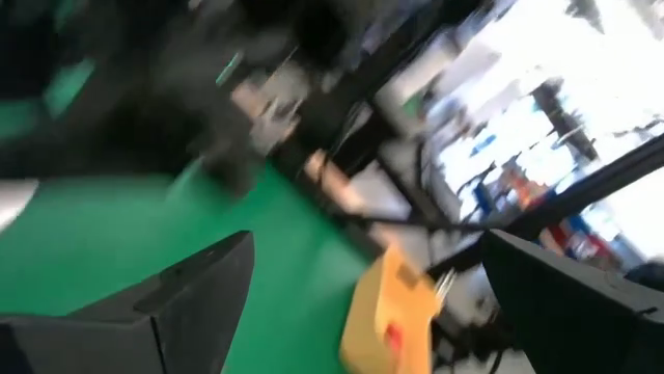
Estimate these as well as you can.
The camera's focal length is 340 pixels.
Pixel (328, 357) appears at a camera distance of 16.2 in.
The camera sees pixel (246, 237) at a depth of 3.9 in.
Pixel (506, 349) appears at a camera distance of 28.3 in.
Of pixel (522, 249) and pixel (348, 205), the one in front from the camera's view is pixel (522, 249).
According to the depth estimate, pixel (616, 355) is 2.4 in from the camera.
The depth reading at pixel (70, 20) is 6.4 in.
